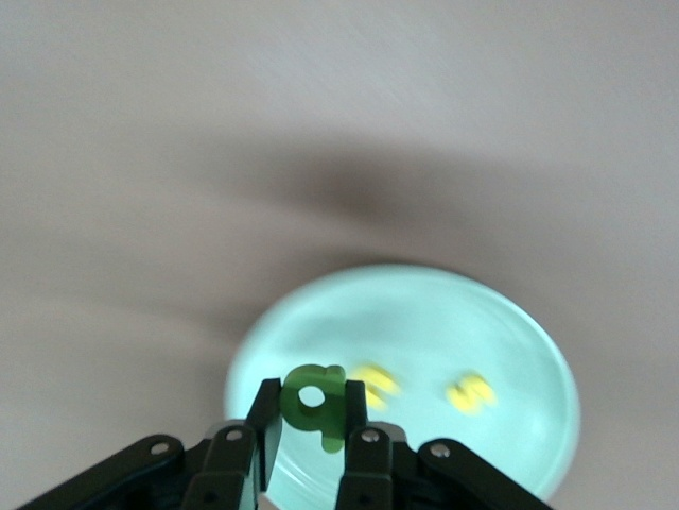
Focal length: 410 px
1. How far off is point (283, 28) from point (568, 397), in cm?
Best guess: 24.9 cm.
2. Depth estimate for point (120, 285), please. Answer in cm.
The depth is 25.1 cm.
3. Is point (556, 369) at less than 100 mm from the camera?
no
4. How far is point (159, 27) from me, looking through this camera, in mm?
Maybe 205 mm.
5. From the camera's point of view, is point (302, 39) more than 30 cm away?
no
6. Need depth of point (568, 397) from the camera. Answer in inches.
I'd estimate 9.0 in.
